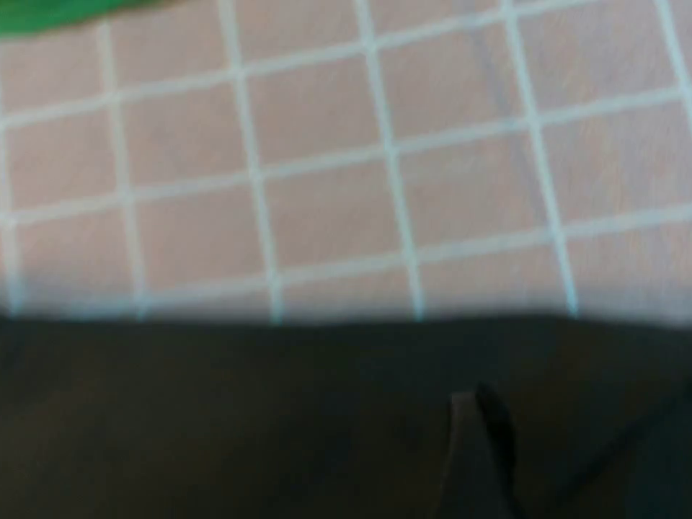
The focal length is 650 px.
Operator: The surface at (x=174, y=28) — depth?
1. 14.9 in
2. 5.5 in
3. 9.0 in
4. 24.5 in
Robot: 3
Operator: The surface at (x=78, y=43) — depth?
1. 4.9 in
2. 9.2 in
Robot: 2
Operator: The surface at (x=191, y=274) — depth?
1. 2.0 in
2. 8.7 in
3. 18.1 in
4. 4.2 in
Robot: 2
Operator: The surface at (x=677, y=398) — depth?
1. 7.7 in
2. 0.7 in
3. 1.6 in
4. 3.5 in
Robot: 1
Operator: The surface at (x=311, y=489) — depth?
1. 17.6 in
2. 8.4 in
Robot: 2
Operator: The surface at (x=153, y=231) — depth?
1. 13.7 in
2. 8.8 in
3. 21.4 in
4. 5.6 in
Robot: 2
